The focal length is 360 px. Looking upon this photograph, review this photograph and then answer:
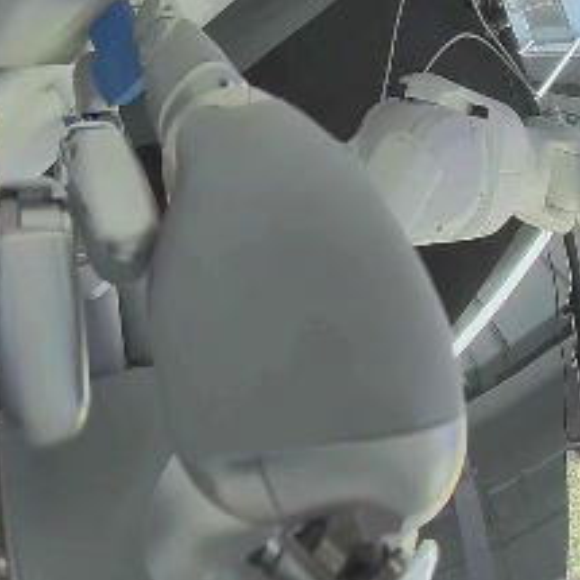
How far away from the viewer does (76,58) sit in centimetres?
10.9

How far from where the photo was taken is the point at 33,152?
19.8 cm

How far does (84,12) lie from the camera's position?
8.9 cm

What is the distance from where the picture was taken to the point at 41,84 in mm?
124

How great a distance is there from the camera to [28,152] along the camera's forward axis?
19.0 centimetres

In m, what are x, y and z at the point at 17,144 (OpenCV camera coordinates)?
(-0.159, -0.061, 0.164)

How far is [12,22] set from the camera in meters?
0.066

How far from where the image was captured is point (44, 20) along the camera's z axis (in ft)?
0.249

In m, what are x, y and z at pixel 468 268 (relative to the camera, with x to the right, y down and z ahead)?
(0.684, -0.030, 1.368)

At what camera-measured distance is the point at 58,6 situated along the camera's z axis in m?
0.076

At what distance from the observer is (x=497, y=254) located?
1450mm
